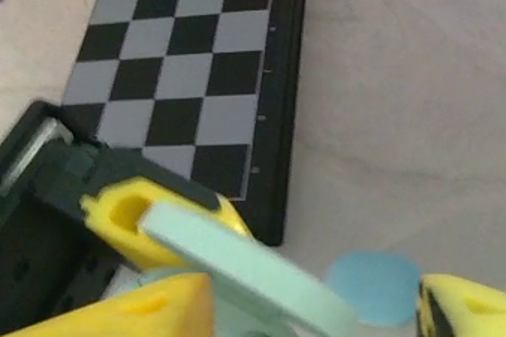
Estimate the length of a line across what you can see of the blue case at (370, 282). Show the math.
Actual span: about 4.1 cm
Edge pixels: (364, 323), (376, 252)
Apparent span = sqrt((376 - 364)^2 + (323 - 252)^2) = 72 px
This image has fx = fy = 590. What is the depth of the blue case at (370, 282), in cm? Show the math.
Distance from the camera = focal length * actual span / apparent span = 590 * 4.1 / 72 = 33.6 cm
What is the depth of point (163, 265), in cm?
17.0
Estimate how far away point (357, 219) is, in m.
0.399
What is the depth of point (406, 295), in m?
0.342
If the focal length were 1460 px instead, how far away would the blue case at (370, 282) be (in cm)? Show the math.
Distance from the camera = focal length * actual span / apparent span = 1460 * 4.1 / 72 = 83.1 cm
